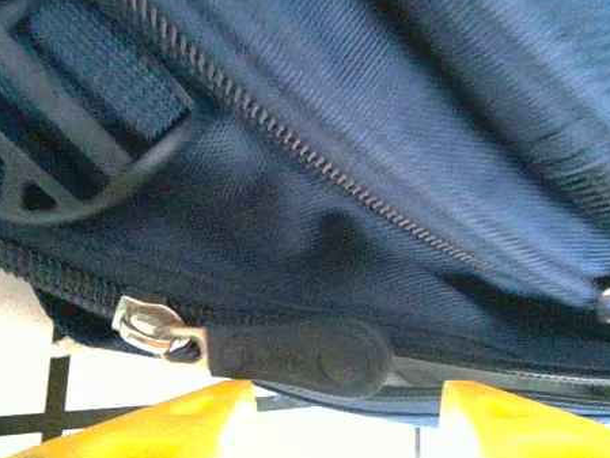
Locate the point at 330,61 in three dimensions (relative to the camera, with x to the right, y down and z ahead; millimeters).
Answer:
(4, -24, 75)

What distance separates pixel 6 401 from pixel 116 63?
2.86 inches

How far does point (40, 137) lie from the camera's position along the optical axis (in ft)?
0.268

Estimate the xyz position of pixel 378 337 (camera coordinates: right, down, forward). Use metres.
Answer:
(0.012, 0.018, 0.090)

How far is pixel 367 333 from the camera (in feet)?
0.296

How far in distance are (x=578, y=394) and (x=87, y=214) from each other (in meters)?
0.108

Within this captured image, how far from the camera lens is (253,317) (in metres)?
0.099

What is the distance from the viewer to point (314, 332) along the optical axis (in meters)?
0.092

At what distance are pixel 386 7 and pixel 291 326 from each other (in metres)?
0.053

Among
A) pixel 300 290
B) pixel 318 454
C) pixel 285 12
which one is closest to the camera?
pixel 285 12

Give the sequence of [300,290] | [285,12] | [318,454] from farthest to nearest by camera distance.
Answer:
[318,454]
[300,290]
[285,12]

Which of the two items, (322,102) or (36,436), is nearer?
(322,102)

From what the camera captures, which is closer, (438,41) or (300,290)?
(438,41)

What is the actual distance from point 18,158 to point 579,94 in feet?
0.265

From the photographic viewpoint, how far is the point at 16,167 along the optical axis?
3.15 inches

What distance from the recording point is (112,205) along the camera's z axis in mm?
89

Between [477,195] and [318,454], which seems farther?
[318,454]

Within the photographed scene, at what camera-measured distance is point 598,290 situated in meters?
0.101

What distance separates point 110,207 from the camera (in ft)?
0.295

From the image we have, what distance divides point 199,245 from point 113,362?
0.137 ft

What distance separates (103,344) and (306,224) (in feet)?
0.162

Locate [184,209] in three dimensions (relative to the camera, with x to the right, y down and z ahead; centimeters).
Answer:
(-2.1, -0.3, 9.5)

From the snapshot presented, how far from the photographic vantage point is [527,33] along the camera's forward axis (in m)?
0.069
